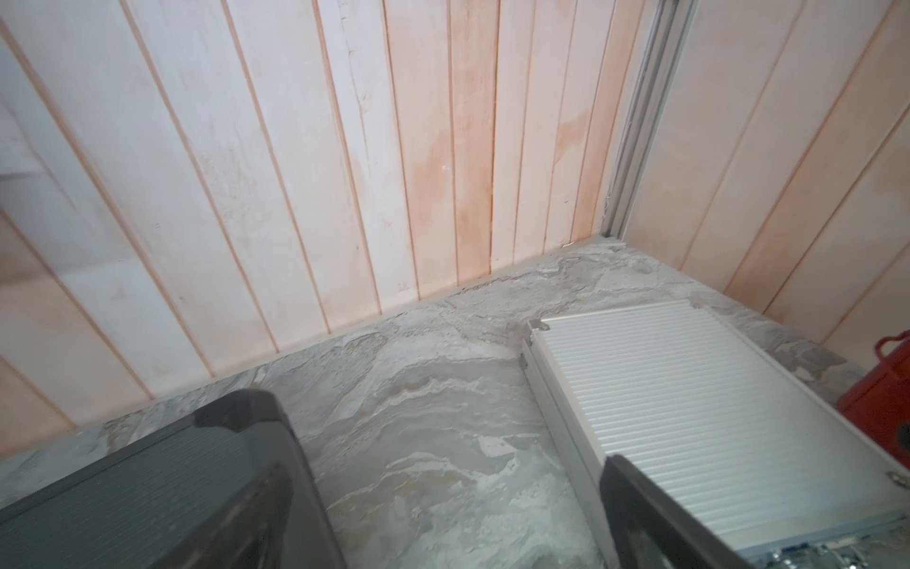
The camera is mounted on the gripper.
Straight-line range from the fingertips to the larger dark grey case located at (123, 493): 21.4 centimeters.
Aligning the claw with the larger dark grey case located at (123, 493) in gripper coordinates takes 18.7 centimeters left and 9.1 centimeters down.
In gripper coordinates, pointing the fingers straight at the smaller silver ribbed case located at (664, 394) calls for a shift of 18.1 centimeters right and 10.3 centimeters down.
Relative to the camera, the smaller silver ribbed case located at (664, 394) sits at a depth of 26.4 centimeters.
